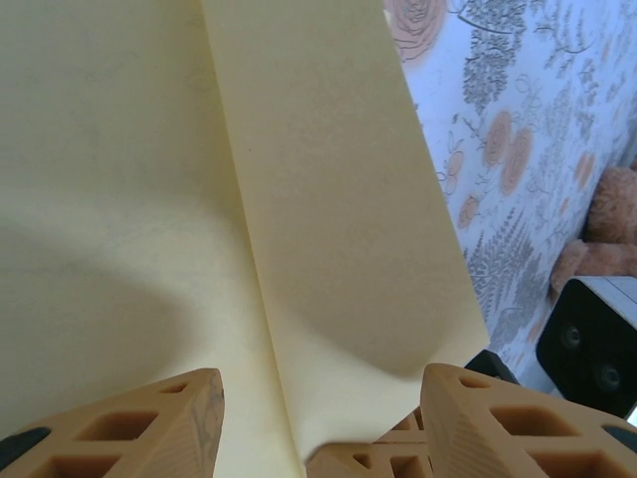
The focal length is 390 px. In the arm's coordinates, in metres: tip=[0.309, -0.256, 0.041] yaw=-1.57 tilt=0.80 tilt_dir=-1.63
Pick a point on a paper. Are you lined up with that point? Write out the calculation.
Paper: pixel (368, 293)
Spot straight below the gripper: (290, 361)
Error right in the image ≈ 0.016 m
Error up in the image ≈ 0.019 m
Image right, in the arm's axes = (cos(yaw), sin(yaw)) = (cos(-1.57), sin(-1.57)) = (0.001, -1.000)
Image up, in the arm's axes = (-sin(yaw), cos(yaw)) = (1.000, 0.001)
Move = error right · image right + error up · image up = 0.016 · (0.001, -1.000) + 0.019 · (1.000, 0.001) = (0.019, -0.016) m
Goal = tip + move = (0.309, -0.256) + (0.019, -0.016) = (0.328, -0.272) m
Length of the move = √(0.019² + (-0.016)²) = 0.025 m
Lined up (within 0.02 m)? 0.025 ≥ 0.02, so no
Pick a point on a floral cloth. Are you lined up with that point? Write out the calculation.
Floral cloth: pixel (523, 85)
Spot straight below the gripper: (290, 361)
Error right in the image ≈ 0.177 m
Error up in the image ≈ 0.050 m
Image right, in the arm's axes = (cos(yaw), sin(yaw)) = (cos(-1.57), sin(-1.57)) = (0.001, -1.000)
Image up, in the arm's axes = (-sin(yaw), cos(yaw)) = (1.000, 0.001)
Move = error right · image right + error up · image up = 0.177 · (0.001, -1.000) + 0.050 · (1.000, 0.001) = (0.050, -0.177) m
Goal = tip + move = (0.309, -0.256) + (0.050, -0.177) = (0.359, -0.433) m
Length of the move = √(0.050² + (-0.177)²) = 0.184 m
Lined up (within 0.02 m)? 0.184 ≥ 0.02, so no
